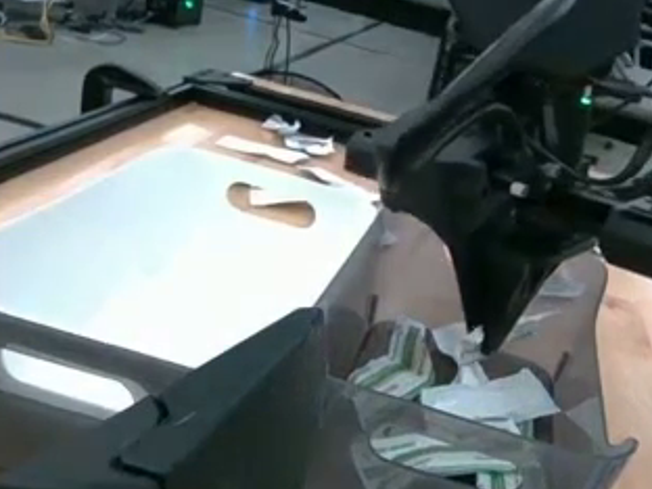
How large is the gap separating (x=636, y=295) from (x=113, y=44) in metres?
3.780

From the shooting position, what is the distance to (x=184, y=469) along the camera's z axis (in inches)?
2.63

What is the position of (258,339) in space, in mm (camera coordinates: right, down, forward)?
(-9, 13, 96)

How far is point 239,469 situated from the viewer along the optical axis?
78 millimetres

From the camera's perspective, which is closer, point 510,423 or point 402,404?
point 402,404

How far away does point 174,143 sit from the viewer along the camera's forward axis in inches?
25.71

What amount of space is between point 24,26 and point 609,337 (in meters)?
3.796

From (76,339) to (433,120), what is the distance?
0.145 metres

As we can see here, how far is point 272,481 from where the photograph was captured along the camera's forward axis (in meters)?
0.087

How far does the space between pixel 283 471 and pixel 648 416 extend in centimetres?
36.4

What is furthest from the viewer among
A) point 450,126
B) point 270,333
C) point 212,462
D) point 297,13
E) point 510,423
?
point 297,13

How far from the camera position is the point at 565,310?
396 millimetres

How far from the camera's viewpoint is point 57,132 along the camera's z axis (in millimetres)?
584

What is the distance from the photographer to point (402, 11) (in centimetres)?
107.9

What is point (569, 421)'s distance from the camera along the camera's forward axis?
1.141 feet

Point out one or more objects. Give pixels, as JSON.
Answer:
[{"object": "clear bin", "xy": [592, 437]}]

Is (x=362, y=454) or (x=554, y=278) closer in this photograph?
(x=362, y=454)

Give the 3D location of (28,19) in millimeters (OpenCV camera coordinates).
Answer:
(-1469, -1136, 3641)
